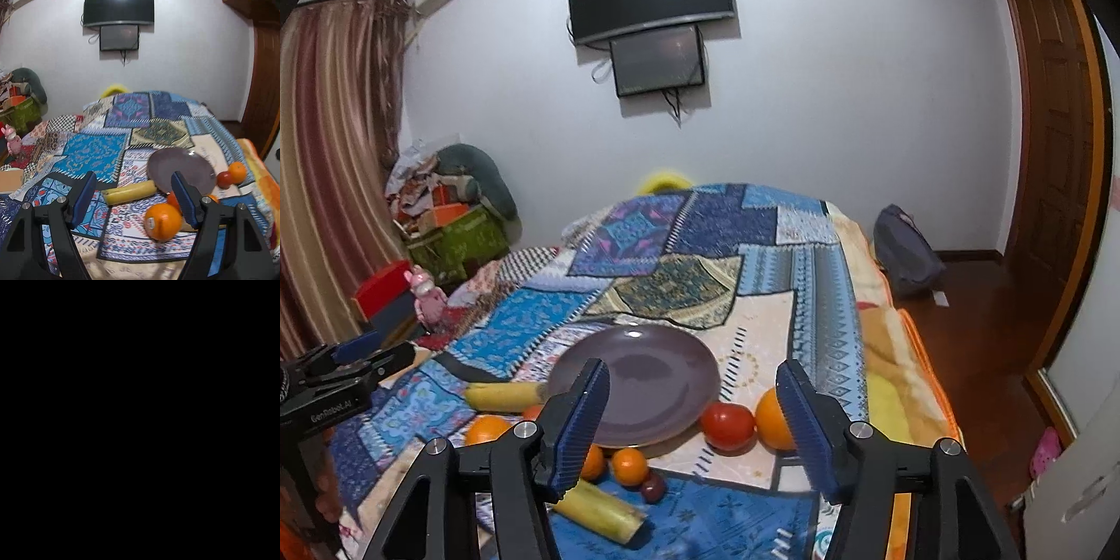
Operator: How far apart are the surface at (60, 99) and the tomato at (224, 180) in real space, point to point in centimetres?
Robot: 164.3 cm
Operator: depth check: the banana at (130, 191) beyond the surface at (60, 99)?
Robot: Nope
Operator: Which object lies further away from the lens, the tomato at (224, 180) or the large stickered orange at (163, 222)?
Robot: The tomato
